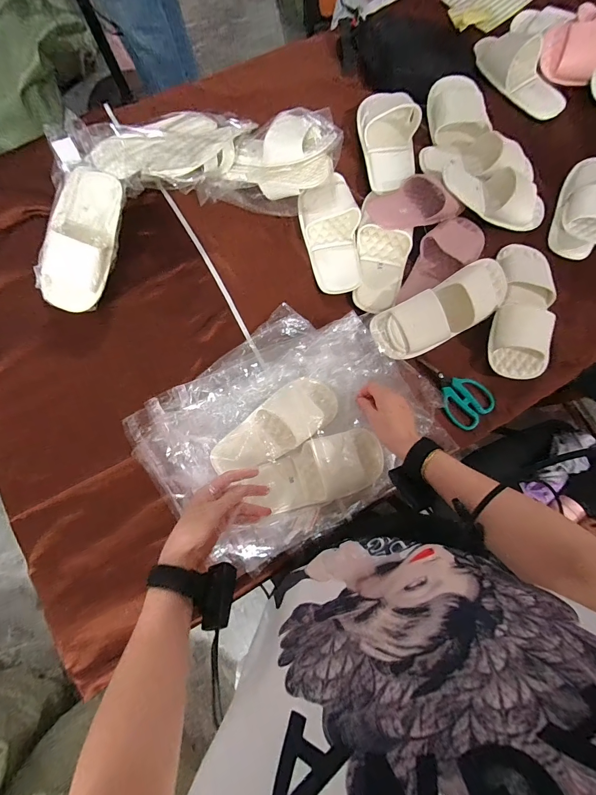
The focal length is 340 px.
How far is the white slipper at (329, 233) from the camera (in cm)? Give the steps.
Edges: (324, 181), (352, 291)
Actual span across the view ~ 22.3 cm
Span in the image = sqrt((352 - 324)**2 + (291 - 181)**2) = 114 px
Distance = focal length * actual span / span in the image = 340 * 22.3 / 114 = 66.5 cm
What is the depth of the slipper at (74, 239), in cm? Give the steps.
Edges: (100, 171), (62, 310)
Actual span across the view ~ 25.9 cm
Span in the image = sqrt((100 - 62)**2 + (310 - 171)**2) = 144 px
Distance = focal length * actual span / span in the image = 340 * 25.9 / 144 = 61.2 cm
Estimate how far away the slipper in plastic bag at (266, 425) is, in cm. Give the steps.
Edges: (215, 471), (331, 388)
Actual span across the view ~ 22.6 cm
Span in the image = sqrt((331 - 215)**2 + (471 - 388)**2) = 143 px
Distance = focal length * actual span / span in the image = 340 * 22.6 / 143 = 53.7 cm
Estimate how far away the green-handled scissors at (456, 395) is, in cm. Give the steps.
Edges: (417, 358), (481, 421)
Actual span across the view ~ 15.9 cm
Span in the image = sqrt((481 - 417)**2 + (421 - 358)**2) = 90 px
Distance = focal length * actual span / span in the image = 340 * 15.9 / 90 = 60.1 cm
